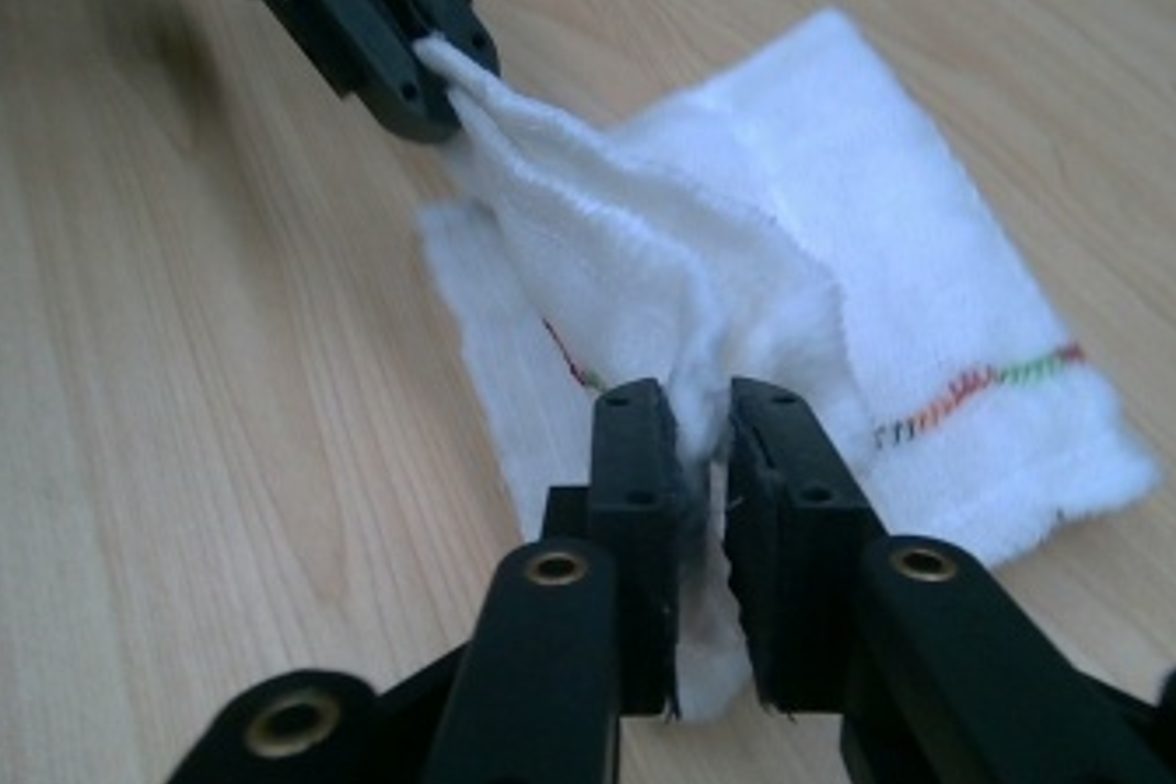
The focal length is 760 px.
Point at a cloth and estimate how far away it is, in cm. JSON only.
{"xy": [761, 239], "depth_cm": 12.0}
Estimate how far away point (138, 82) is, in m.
0.228
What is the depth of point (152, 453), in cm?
16.4
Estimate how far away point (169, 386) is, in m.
0.173
